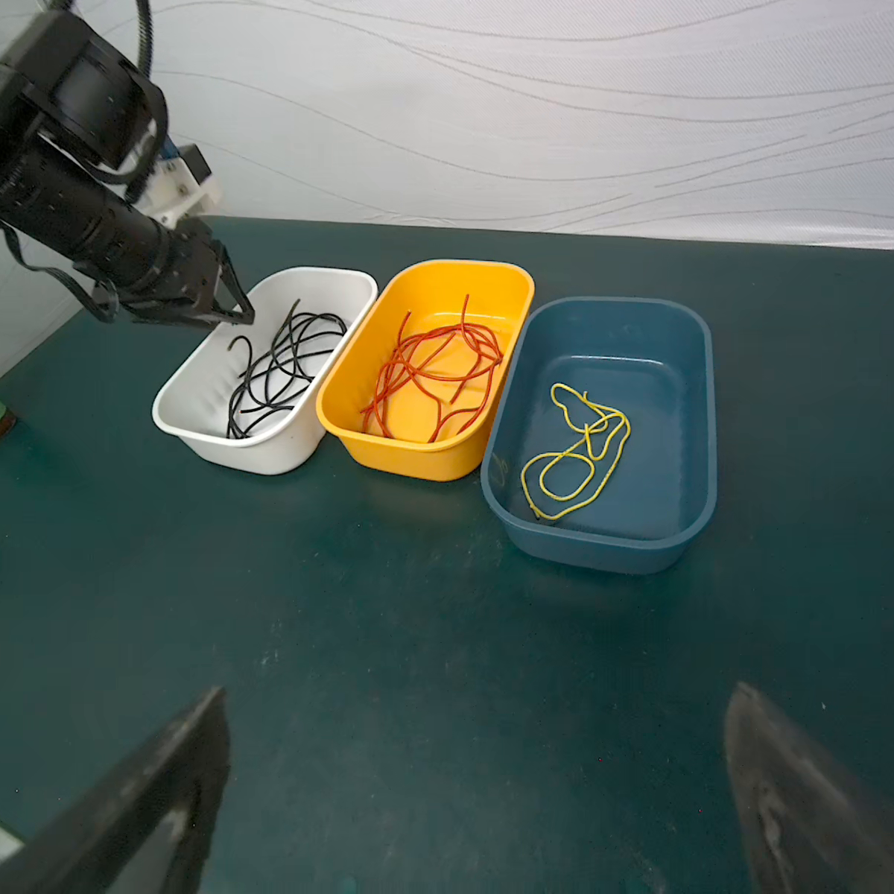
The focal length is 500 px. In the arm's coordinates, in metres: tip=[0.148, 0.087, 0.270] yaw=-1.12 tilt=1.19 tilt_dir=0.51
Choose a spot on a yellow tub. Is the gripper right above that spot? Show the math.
Yellow tub: pixel (410, 456)
Going straight down, the gripper lands at: (542, 839)
Gap right in the picture ~ -0.083 m
Gap up in the picture ~ 0.238 m
Picture right, in the arm's axes = (cos(yaw), sin(yaw)) = (cos(-1.12), sin(-1.12)) = (0.436, -0.900)
Picture up, in the arm's axes = (-sin(yaw), cos(yaw)) = (0.900, 0.436)
Move = gap right * picture right + gap up * picture up = -0.083 * (0.436, -0.900) + 0.238 * (0.900, 0.436) = (0.178, 0.178) m
Goal = tip + move = (0.148, 0.087) + (0.178, 0.178) = (0.326, 0.265) m
Distance to move = sqrt(0.178**2 + 0.178**2) = 0.252 m
Lined up (within 0.02 m)? 0.252 >= 0.02, so no
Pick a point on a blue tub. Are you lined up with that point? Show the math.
Blue tub: pixel (605, 542)
Going straight down, the gripper lands at: (542, 839)
Gap right in the picture ~ 0.059 m
Gap up in the picture ~ 0.139 m
Picture right, in the arm's axes = (cos(yaw), sin(yaw)) = (cos(-1.12), sin(-1.12)) = (0.436, -0.900)
Picture up, in the arm's axes = (-sin(yaw), cos(yaw)) = (0.900, 0.436)
Move = gap right * picture right + gap up * picture up = 0.059 * (0.436, -0.900) + 0.139 * (0.900, 0.436) = (0.151, 0.008) m
Goal = tip + move = (0.148, 0.087) + (0.151, 0.008) = (0.299, 0.095) m
Distance to move = sqrt(0.151**2 + 0.008**2) = 0.151 m
Lined up (within 0.02 m)? 0.151 >= 0.02, so no
